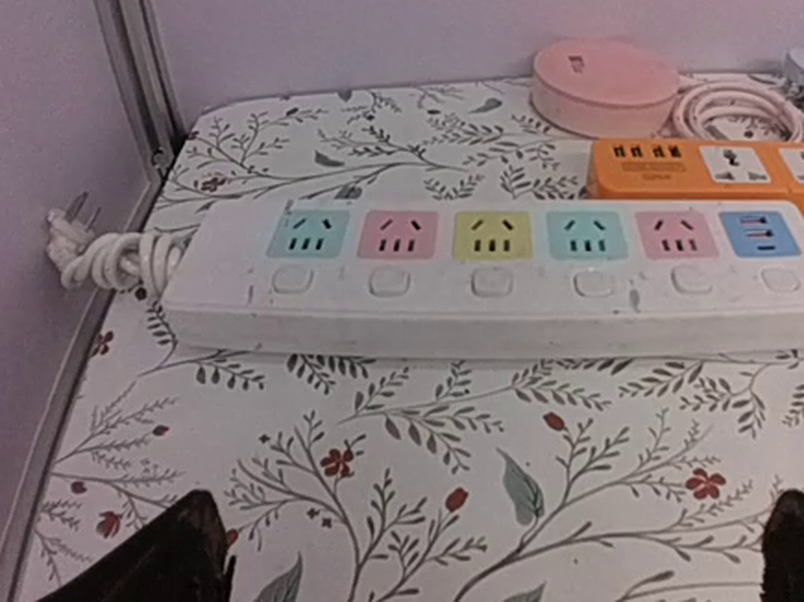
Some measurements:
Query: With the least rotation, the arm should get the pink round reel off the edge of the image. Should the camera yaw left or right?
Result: Left.
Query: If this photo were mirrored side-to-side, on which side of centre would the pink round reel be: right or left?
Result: Left.
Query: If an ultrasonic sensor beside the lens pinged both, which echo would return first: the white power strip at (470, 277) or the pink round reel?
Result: The white power strip.
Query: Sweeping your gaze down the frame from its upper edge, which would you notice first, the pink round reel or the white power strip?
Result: The pink round reel.
